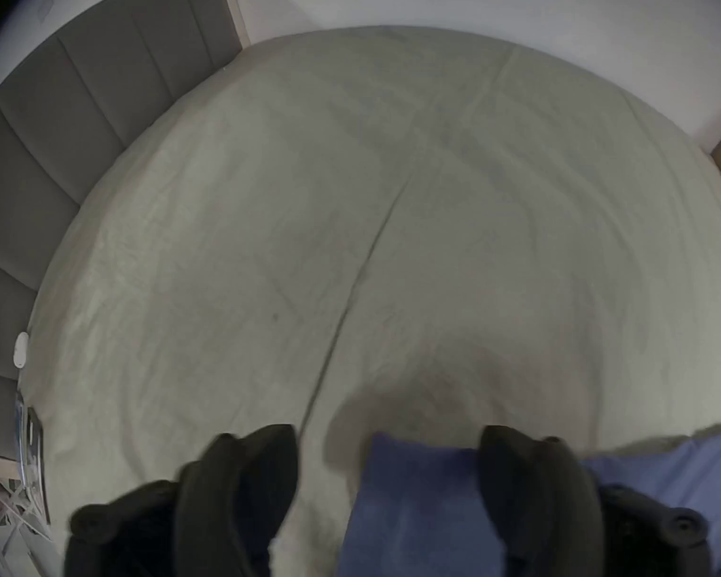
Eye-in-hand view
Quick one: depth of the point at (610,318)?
The range from the camera to the point at (610,318) is 0.113 meters.
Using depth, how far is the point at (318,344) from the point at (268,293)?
Taking depth into account, the point at (318,344) and the point at (268,293) are 0.044 meters apart.
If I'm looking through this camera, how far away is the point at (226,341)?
The camera sees the point at (226,341) at a depth of 0.139 meters.
